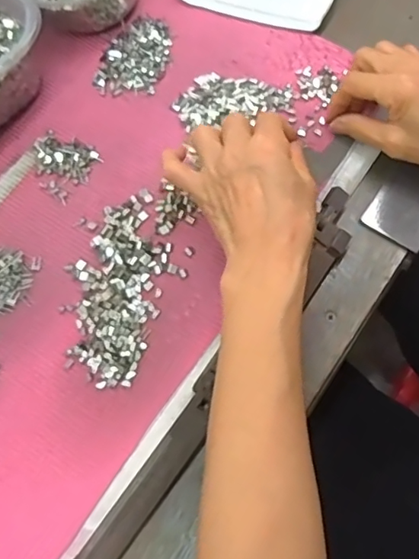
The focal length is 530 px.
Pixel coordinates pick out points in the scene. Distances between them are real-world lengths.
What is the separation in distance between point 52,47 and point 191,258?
0.241 meters

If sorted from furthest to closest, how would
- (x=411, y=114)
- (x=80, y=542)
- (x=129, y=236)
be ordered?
(x=129, y=236) → (x=80, y=542) → (x=411, y=114)

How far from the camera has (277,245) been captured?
318mm

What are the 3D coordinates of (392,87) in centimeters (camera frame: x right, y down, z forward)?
(12.5, -13.2, 33.2)

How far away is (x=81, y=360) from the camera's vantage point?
1.295ft

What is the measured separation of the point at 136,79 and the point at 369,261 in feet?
0.820

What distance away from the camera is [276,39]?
0.435 m

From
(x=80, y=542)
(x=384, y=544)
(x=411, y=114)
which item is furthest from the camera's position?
(x=384, y=544)

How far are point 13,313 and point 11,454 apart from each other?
0.305 ft

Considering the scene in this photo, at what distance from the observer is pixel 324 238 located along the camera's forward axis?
1.238 ft

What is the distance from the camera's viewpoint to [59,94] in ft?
1.510

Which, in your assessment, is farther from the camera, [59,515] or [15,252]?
[15,252]

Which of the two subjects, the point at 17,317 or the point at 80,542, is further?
the point at 17,317

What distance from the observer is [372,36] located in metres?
0.428

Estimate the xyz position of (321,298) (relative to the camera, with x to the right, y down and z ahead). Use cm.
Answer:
(8.4, 1.2, 38.7)

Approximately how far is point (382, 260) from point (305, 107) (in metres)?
0.139

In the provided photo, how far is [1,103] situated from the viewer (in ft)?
1.394

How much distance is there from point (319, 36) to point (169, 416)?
0.326 m

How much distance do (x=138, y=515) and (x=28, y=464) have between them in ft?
0.274

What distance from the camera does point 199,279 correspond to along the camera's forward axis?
15.66 inches

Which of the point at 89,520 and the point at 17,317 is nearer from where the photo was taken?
the point at 89,520

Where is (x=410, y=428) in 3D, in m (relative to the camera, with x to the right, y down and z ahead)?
(0.207, 0.148, 0.544)

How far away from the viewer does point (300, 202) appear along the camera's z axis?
1.085ft
